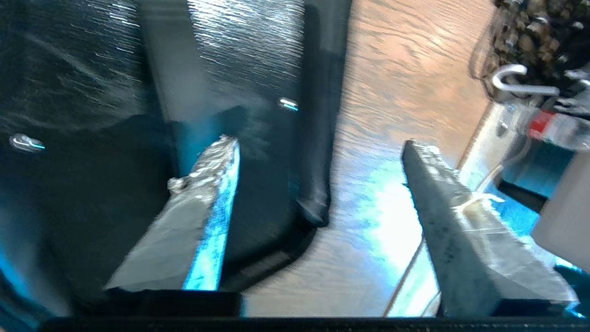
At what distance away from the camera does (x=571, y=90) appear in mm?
551

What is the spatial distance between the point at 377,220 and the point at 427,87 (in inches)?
11.42

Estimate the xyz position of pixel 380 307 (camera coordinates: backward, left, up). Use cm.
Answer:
(-82.4, -23.1, -39.0)

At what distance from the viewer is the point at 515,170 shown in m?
0.85

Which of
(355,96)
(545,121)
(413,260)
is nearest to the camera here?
(355,96)

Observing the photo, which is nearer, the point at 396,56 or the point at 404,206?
the point at 396,56

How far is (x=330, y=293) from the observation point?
2.123 ft

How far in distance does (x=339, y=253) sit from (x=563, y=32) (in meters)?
0.67

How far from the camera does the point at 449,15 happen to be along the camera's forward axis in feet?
1.77

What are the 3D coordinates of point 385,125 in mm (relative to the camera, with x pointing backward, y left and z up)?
(-550, -164, 77)

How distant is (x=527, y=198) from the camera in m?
0.79

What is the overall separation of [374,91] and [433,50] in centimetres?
16.4

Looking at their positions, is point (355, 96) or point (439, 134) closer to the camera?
point (355, 96)

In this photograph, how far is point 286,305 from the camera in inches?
22.72

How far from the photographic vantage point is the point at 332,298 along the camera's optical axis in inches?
26.11

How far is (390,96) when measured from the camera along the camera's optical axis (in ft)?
1.74

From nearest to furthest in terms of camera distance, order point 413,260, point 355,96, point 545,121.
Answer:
point 355,96 < point 545,121 < point 413,260

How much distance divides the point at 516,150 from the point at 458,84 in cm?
31.8

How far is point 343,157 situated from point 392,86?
152mm

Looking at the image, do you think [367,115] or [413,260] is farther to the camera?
[413,260]

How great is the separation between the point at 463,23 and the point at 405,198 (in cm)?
37.2

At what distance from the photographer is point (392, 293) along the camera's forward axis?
83.2cm

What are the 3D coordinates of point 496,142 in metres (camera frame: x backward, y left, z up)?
(-0.731, -0.494, 0.061)
